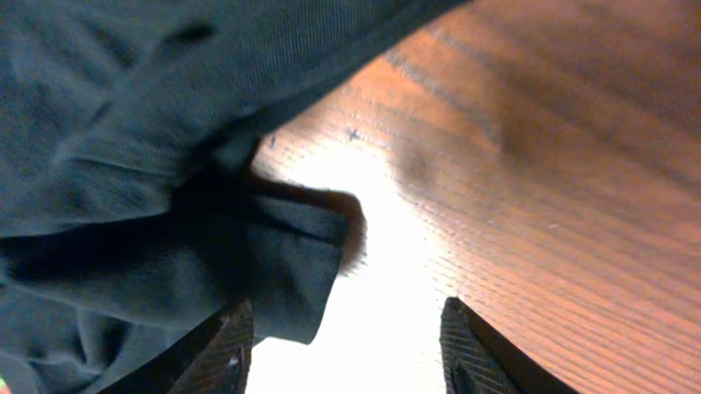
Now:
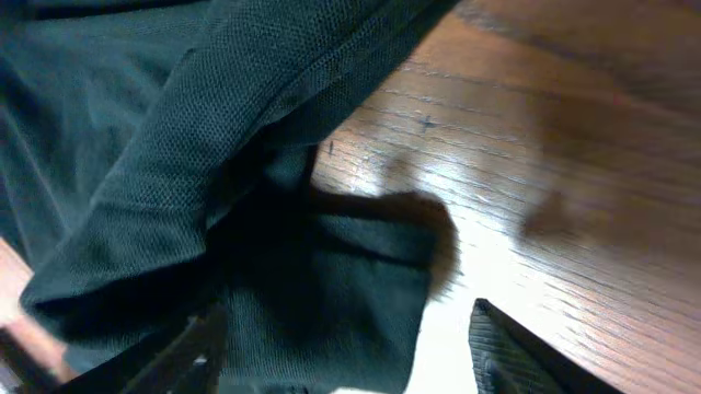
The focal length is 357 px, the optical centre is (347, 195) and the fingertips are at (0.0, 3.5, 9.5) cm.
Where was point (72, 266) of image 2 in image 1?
[43, 209]
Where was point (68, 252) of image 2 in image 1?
[38, 195]
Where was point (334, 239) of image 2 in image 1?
[267, 216]
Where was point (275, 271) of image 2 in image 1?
[214, 238]
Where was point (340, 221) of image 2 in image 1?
[274, 202]
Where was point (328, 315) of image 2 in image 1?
[257, 276]
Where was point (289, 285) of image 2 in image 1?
[226, 250]
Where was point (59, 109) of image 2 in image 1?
out of view
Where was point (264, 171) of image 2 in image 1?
[214, 153]
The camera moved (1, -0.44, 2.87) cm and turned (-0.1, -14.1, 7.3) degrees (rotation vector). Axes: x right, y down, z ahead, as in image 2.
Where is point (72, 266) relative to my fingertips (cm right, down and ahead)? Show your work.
Same point in image 1: (43, 209)
Lens distortion: small
Without the rotation = (43, 209) rotated by (0.1, 14.1, -7.3) degrees = (174, 234)
Disparity in x = 174 − 72 = 102 px
Pixels from centre = 174 − 347 = -173 px
Depth = (focal length × move right − pixels from centre × move ahead) / disparity = (357 × 1 − (-173) × 2.87) / 102 = (357 − (-496.51)) / 102 = 853.51 / 102 = 8.4 cm
Right of the camera = (x − centre x) × depth / focal length = (72 − 347) × 8.4 / 357 = -6.5 cm
Down from the camera = (y − centre y) × depth / focal length = (266 − 195) × 8.4 / 357 = 1.7 cm
From the fingertips = (right, down, depth) − fingertips = (-6.5, 1.7, 8.4) − (0.0, 3.5, 9.5) = (-6.5, -1.8, -1.1) cm
Between the fingers? no
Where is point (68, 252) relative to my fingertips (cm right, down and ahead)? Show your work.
Same point in image 1: (38, 195)
Lens distortion: small
Without the rotation = (38, 195) rotated by (0.1, 14.1, -7.3) degrees = (169, 223)
Disparity in x = 169 − 68 = 101 px
Pixels from centre = 169 − 347 = -178 px
Depth = (focal length × move right − pixels from centre × move ahead) / disparity = (357 × 1 − (-178) × 2.87) / 101 = (357 − (-510.86)) / 101 = 867.86 / 101 = 8.6 cm
Right of the camera = (x − centre x) × depth / focal length = (68 − 347) × 8.6 / 357 = -6.7 cm
Down from the camera = (y − centre y) × depth / focal length = (252 − 195) × 8.6 / 357 = 1.4 cm
From the fingertips = (right, down, depth) − fingertips = (-6.7, 1.4, 8.6) − (0.0, 3.5, 9.5) = (-6.7, -2.1, -0.9) cm
Between the fingers? no
